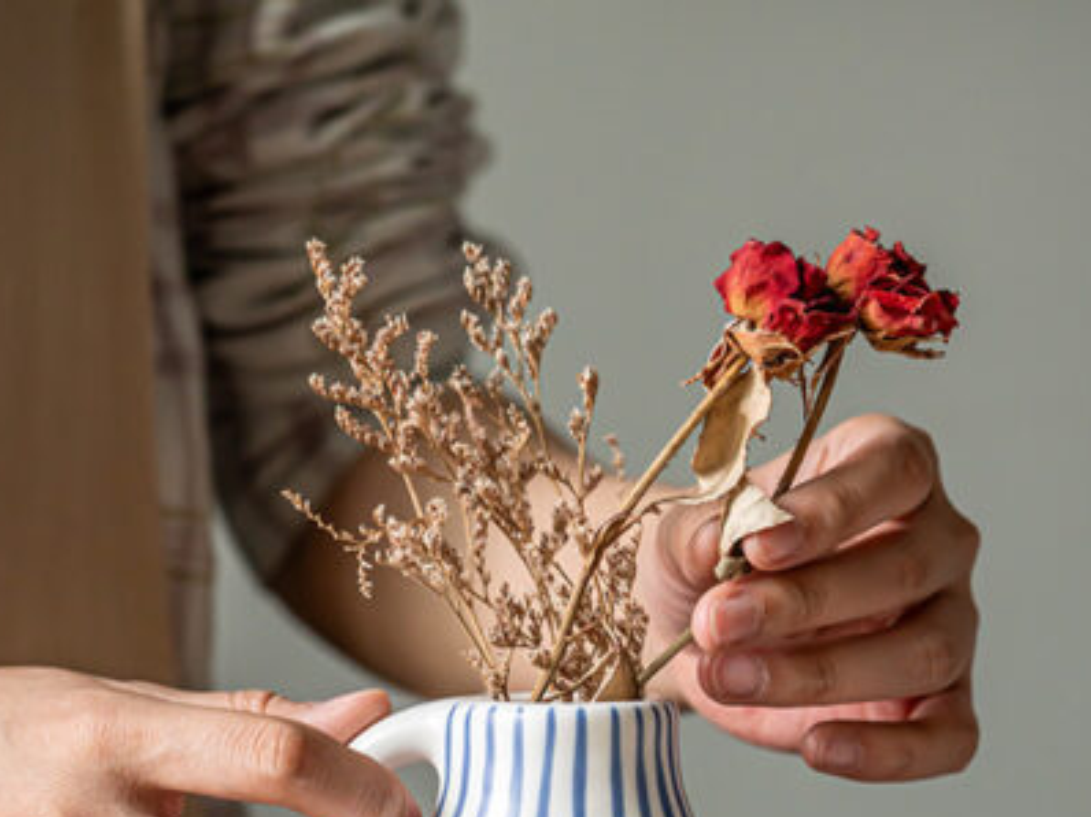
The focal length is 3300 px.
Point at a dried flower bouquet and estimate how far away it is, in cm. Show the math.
Position in the image: (560, 481)
Opposite edges: (346, 546), (955, 294)
Size in pixels = sqrt((955 - 346)^2 + (546 - 294)^2) = 659 px
Actual size ≈ 19.0 cm
Distance = focal length * actual size / size in pixels = 3300 * 19.0 / 659 = 95.1 cm
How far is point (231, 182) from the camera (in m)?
1.405
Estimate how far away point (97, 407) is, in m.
1.315
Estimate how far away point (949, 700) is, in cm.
113.0
